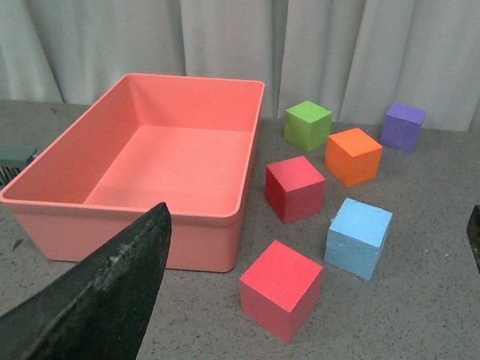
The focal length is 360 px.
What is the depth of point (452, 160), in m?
0.632
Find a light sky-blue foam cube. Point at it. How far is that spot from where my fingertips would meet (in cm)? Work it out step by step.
Where the fingertips would meet: pixel (319, 216), depth ≈ 10.2 cm
Light sky-blue foam cube: pixel (360, 224), depth ≈ 40.4 cm
Forward = object depth − fingertip depth = 40.4 − 10.2 = 30.2 cm
Right of the fingertips ≈ 7.7 cm
Down from the fingertips ≈ 6.4 cm
Distance = √(forward² + right² + down²) = √(30.2² + 7.7² + 6.4²) = 31.8 cm
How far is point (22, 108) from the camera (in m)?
0.702
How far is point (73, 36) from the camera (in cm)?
66.6
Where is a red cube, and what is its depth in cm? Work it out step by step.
Pixel: (295, 186)
Edge pixels: (286, 160), (304, 217)
Apparent size = √((304 − 286)² + (217 − 160)²) = 60 px
Physical size ≈ 8.2 cm
Distance from the camera = focal length × physical size / apparent size = 360 × 8.2 / 60 = 49.2 cm
